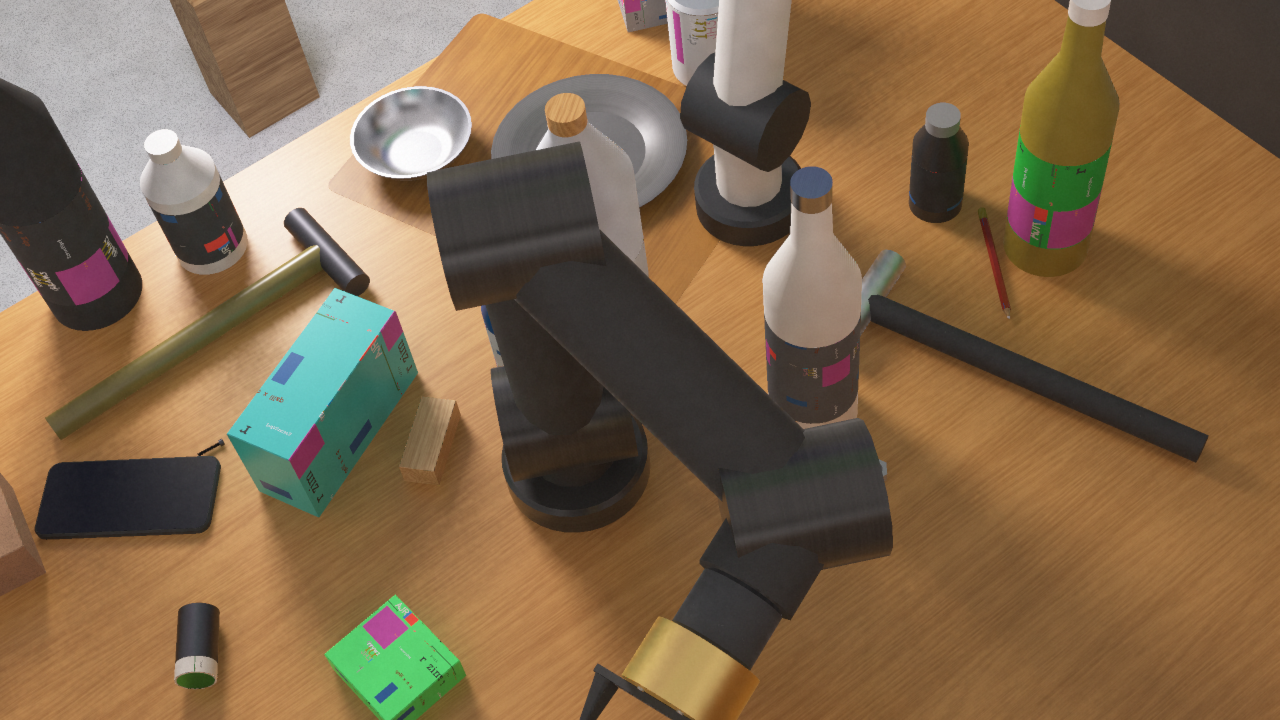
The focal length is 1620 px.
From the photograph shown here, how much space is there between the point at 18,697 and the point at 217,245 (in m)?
0.447

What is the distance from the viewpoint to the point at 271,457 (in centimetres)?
131.4

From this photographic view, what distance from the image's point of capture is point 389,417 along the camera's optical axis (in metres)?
1.431

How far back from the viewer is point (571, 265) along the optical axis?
1.034 meters

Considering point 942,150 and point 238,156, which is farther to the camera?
point 238,156

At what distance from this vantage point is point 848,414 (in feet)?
4.434

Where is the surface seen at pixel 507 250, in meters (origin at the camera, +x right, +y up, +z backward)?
(-0.084, 0.069, -1.024)

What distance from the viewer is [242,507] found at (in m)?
1.392

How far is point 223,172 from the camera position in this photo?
9.378ft

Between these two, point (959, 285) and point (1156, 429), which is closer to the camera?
point (1156, 429)

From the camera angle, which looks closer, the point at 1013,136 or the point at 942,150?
the point at 942,150

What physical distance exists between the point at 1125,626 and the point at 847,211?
1.540 ft

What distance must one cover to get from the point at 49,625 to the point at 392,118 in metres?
0.590

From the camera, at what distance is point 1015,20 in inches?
64.39

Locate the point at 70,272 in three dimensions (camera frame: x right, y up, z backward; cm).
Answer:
(-51.0, 7.8, -144.8)

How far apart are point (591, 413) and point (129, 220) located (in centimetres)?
180.0

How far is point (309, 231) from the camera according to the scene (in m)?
1.527
